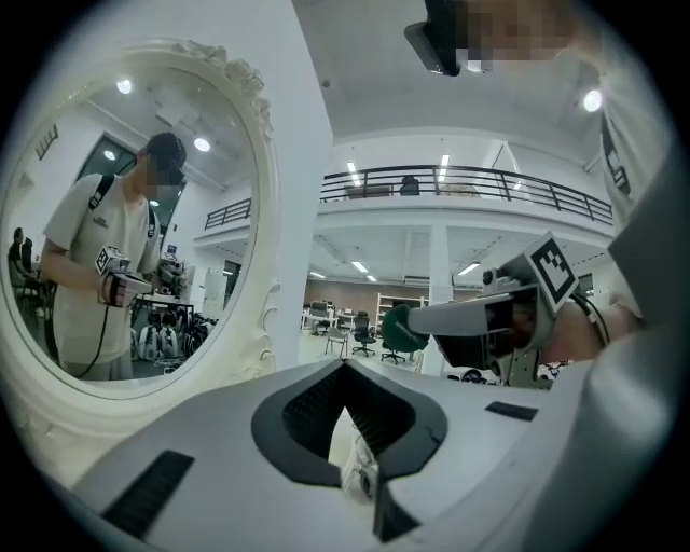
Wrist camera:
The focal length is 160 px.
Depth of the round green disc near (404, 329) from the viewer?
1: 228 millimetres
2: 107 millimetres
3: 157 millimetres
3

Depth of the surface at (219, 231) from the viewer?
1: 1424 millimetres
2: 3944 millimetres
3: 1999 millimetres
4: 2808 millimetres
2

Depth of the surface at (330, 426) from the viewer?
1: 53 millimetres
2: 84 millimetres
3: 34 millimetres
2

